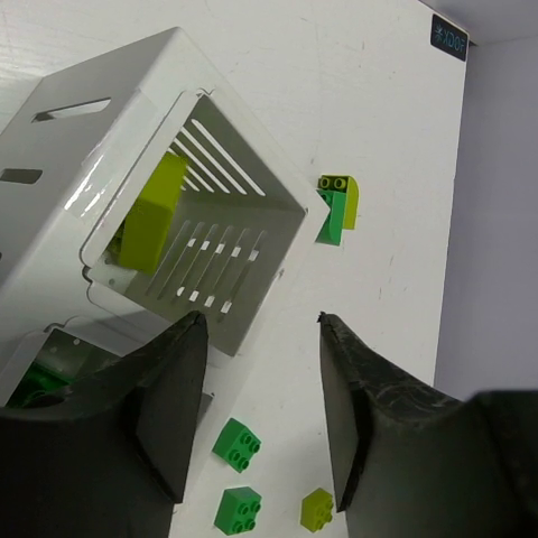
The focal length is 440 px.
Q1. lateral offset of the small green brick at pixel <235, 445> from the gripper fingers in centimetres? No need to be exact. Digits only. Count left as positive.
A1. 3

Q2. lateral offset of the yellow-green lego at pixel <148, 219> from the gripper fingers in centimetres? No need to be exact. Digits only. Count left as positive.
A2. 6

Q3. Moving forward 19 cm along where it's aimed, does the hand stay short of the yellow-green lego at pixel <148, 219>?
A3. No

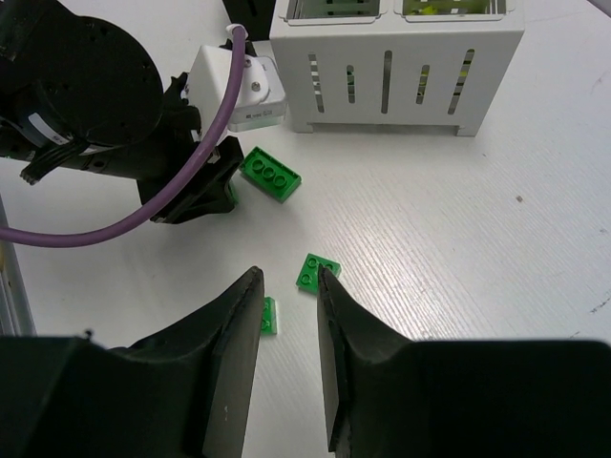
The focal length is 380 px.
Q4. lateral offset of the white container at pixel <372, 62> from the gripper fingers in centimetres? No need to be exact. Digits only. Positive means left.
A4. -6

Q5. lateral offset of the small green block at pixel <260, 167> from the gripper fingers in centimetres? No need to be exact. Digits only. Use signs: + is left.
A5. 4

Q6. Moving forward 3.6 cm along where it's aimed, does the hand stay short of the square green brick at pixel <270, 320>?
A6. Yes

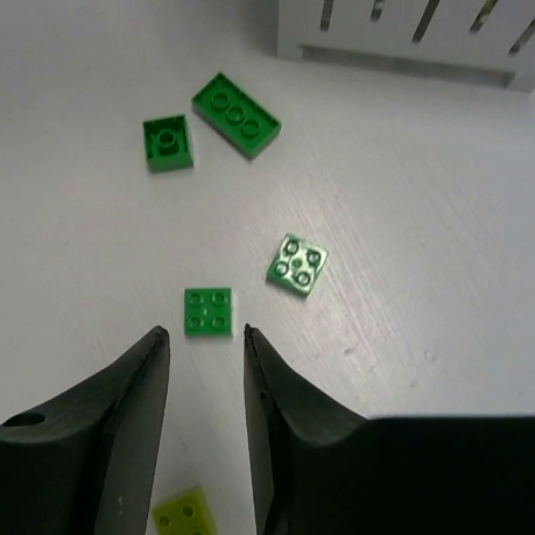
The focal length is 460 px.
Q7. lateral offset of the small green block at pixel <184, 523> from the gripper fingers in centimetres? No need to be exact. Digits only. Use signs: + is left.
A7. 2

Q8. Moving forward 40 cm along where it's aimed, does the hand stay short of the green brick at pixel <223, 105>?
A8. No

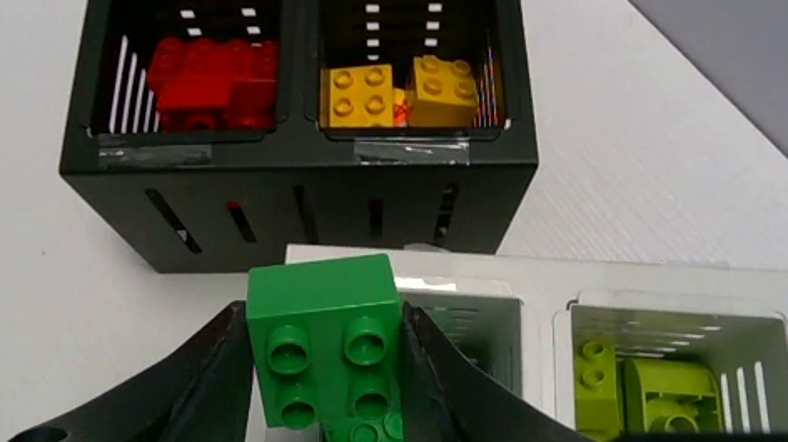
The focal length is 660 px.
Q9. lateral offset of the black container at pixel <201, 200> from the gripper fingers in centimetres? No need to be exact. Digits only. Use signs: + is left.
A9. 6

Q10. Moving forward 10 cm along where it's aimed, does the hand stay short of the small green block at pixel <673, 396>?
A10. No

